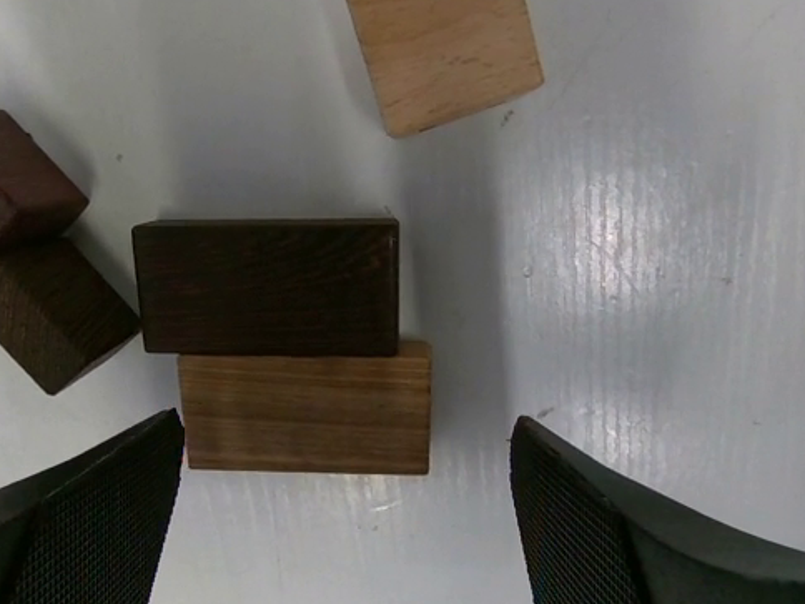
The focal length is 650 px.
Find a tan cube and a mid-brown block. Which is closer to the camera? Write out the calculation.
Tan cube: at (441, 34), depth ≈ 11.2 cm
Mid-brown block: at (305, 411), depth ≈ 15.1 cm
Compare the depths: 11.2 < 15.1
Answer: tan cube
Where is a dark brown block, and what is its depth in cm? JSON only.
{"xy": [265, 287], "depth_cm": 14.4}
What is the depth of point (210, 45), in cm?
14.3
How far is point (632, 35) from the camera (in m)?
0.14
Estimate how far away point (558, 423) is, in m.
0.16
